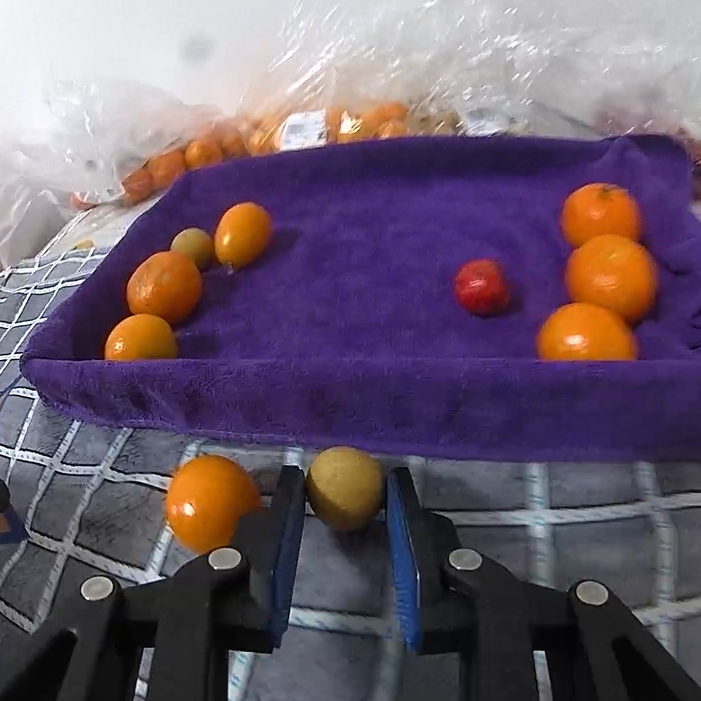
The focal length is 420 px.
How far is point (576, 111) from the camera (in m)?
0.242
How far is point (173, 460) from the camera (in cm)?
15.6
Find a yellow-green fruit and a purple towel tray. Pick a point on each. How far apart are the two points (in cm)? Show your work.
Yellow-green fruit: pixel (344, 497), depth ≈ 11.1 cm
Purple towel tray: pixel (406, 408), depth ≈ 12.7 cm
Gap across the image ≈ 3.0 cm
Depth gap = 12.7 − 11.1 = 1.6 cm
Total distance = √(gap across the image² + depth gap²) = √(3.0² + 1.6²) = 3.4 cm
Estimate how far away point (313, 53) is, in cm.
30.7
